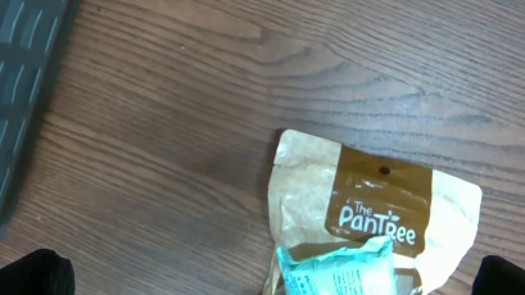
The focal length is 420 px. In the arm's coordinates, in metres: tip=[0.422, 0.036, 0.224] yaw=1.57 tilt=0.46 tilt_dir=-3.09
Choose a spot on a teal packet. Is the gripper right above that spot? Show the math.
Teal packet: pixel (340, 291)
Going straight down, the gripper lands at: (273, 175)
Gap right in the picture ~ 0.044 m
Gap up in the picture ~ -0.071 m
Picture right, in the arm's axes = (cos(yaw), sin(yaw)) = (cos(1.57), sin(1.57)) = (0.001, 1.000)
Picture up, in the arm's axes = (-sin(yaw), cos(yaw)) = (-1.000, 0.001)
Move = gap right * picture right + gap up * picture up = 0.044 * (0.001, 1.000) + (-0.071) * (-1.000, 0.001) = (0.071, 0.044) m
New position = tip + move = (0.422, 0.036) + (0.071, 0.044) = (0.493, 0.080) m
Distance to move = sqrt(0.071**2 + 0.044**2) = 0.084 m
Lined up (within 0.02 m)? 0.084 >= 0.02, so no
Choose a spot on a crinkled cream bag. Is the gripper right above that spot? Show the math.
Crinkled cream bag: pixel (349, 195)
Going straight down, the gripper lands at: (273, 175)
Gap right in the picture ~ 0.052 m
Gap up in the picture ~ -0.012 m
Picture right, in the arm's axes = (cos(yaw), sin(yaw)) = (cos(1.57), sin(1.57)) = (0.001, 1.000)
Picture up, in the arm's axes = (-sin(yaw), cos(yaw)) = (-1.000, 0.001)
Move = gap right * picture right + gap up * picture up = 0.052 * (0.001, 1.000) + (-0.012) * (-1.000, 0.001) = (0.012, 0.052) m
New position = tip + move = (0.422, 0.036) + (0.012, 0.052) = (0.434, 0.088) m
Distance to move = sqrt(0.012**2 + 0.052**2) = 0.053 m
Lined up (within 0.02 m)? 0.053 >= 0.02, so no
